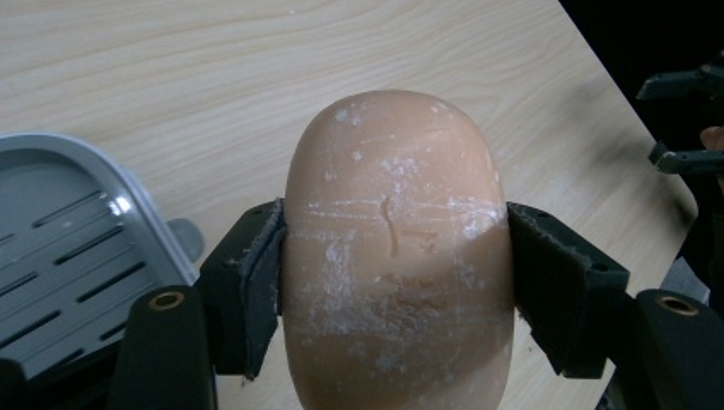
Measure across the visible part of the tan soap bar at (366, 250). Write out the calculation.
True size ≈ 4.9 cm
Edge pixels: (284, 250), (509, 250)
Size in the image = 509 − 284 = 225 px
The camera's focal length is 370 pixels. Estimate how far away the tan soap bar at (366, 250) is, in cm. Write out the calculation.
Depth = focal length × true size / size in the image = 370 × 4.9 / 225 = 8.1 cm
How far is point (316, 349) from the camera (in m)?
0.074
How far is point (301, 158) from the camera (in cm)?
8.4
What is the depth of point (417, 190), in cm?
7.6
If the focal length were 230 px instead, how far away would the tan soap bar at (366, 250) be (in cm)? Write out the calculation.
Depth = focal length × true size / size in the image = 230 × 4.9 / 225 = 5.0 cm
